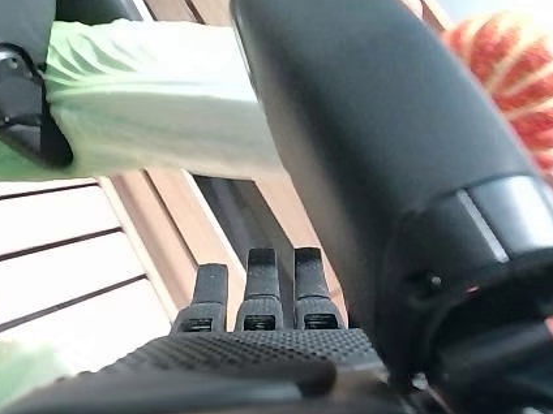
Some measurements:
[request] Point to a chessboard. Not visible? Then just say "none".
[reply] none
[request] Where in the image can you see the cabbage? Not visible? Then just say "none".
[reply] column 161, row 99
[request] Hey, which is nearer the camera, the surface at column 111, row 103 or the surface at column 103, row 344?
[reply] surface at column 111, row 103
